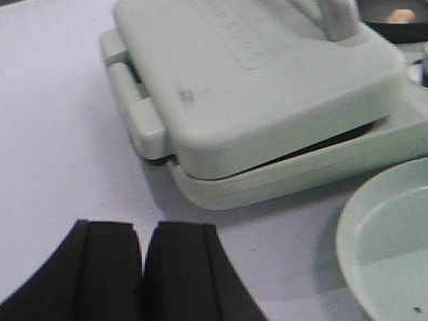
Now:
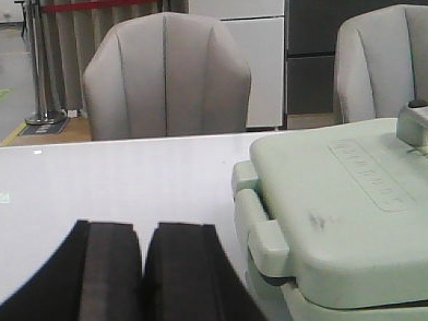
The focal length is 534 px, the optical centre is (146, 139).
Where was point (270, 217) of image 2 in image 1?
[142, 95]
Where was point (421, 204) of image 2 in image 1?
[281, 55]
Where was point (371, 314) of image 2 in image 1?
[247, 176]
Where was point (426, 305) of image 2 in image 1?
[293, 154]
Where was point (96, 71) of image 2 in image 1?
out of view
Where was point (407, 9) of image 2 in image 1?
out of view
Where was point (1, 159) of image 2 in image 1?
out of view
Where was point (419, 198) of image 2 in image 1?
[279, 47]
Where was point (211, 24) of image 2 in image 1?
out of view
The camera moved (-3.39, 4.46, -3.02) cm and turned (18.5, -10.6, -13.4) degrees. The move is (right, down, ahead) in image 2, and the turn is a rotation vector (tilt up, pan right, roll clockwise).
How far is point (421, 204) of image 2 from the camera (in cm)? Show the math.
In image 1: (281, 55)
Lens distortion: small
Corrected for the turn = (281, 55) rotated by (-18.5, 10.6, 13.4) degrees = (391, 277)
Disparity in y = 277 - 204 = 73 px
Pixels from centre = 277 - 139 = 138 px
Depth = (focal length * move down - pixels from centre * move ahead) / disparity = (534 * 4.46 - 138 * (-3.02)) / 73 = (2381.64 - (-416.76)) / 73 = 2798.4 / 73 = 38.3 cm
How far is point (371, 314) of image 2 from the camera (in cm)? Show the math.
In image 1: (247, 176)
Lens distortion: small
Corrected for the turn = (247, 176) rotated by (-18.5, 10.6, 13.4) degrees = (333, 406)
Disparity in y = 406 - 314 = 92 px
Pixels from centre = 406 - 139 = 267 px
Depth = (focal length * move down - pixels from centre * move ahead) / disparity = (534 * 4.46 - 267 * (-3.02)) / 92 = (2381.64 - (-806.34)) / 92 = 3187.98 / 92 = 34.7 cm
